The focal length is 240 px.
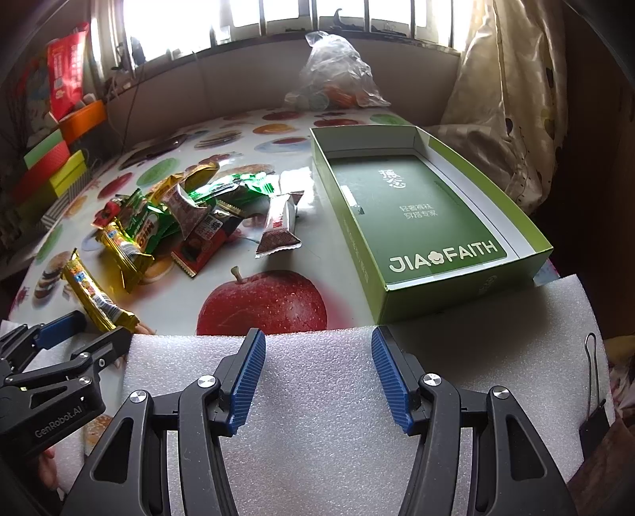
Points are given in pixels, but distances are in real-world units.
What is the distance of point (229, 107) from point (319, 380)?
70.1 cm

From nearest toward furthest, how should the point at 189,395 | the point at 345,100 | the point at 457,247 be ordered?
the point at 189,395
the point at 457,247
the point at 345,100

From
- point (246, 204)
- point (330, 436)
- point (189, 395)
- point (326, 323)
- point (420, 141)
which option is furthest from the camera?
point (420, 141)

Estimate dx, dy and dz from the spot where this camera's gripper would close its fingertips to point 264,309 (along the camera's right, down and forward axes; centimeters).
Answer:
(-3.3, -1.2, 1.8)

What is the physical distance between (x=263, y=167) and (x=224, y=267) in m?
0.16

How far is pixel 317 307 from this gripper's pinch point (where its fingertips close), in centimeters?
2.2

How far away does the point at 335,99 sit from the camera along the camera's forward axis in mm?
453

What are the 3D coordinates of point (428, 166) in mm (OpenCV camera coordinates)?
(136, -127, 256)

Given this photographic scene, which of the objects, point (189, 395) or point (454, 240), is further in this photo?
point (454, 240)

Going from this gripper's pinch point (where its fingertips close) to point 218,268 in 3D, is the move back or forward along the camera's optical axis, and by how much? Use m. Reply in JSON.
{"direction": "forward", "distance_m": 0.042}

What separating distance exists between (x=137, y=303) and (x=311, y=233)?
15.2 cm

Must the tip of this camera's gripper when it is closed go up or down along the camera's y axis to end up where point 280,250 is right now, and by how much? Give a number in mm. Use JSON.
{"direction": "up", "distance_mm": 50}

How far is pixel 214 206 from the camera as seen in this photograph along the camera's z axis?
0.660 ft

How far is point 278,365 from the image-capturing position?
117mm

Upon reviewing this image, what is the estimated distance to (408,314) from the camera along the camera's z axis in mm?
127

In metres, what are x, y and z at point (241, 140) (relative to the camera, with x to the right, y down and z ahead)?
(-0.127, -0.220, 0.359)

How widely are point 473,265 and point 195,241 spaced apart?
214mm

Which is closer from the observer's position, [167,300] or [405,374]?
[405,374]

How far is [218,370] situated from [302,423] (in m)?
0.05

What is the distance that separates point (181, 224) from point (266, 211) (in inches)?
3.00

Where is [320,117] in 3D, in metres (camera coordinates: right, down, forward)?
(0.008, -0.308, 0.424)

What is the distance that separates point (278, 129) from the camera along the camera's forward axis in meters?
0.38

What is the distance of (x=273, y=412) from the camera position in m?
0.10

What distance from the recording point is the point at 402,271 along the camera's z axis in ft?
0.51

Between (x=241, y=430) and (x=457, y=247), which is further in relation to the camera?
(x=457, y=247)

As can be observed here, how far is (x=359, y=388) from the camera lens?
0.353ft

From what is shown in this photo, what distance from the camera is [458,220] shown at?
187mm
